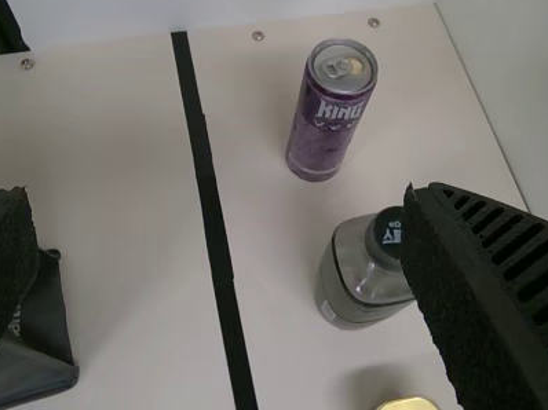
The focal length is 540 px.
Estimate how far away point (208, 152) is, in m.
0.547
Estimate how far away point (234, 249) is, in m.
0.503
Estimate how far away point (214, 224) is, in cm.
51.2
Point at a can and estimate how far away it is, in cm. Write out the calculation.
Location: (332, 110)
Edges: (297, 103), (360, 117)
Size in the image = √((360 − 297)² + (117 − 103)²) = 65 px
Physical size ≈ 5.3 cm
Depth = focal length × physical size / size in the image = 540 × 5.3 / 65 = 44.0 cm
